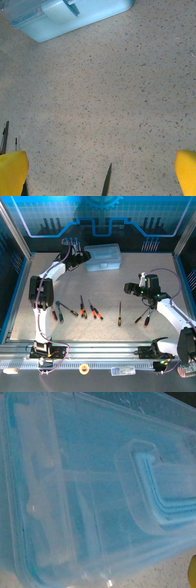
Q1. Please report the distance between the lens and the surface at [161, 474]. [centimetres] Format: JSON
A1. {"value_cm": 16}

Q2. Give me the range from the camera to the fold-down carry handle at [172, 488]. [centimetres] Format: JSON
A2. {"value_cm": 17}

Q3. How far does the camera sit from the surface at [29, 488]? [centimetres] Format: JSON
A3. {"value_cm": 13}

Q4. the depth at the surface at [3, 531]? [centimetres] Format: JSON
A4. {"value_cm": 16}

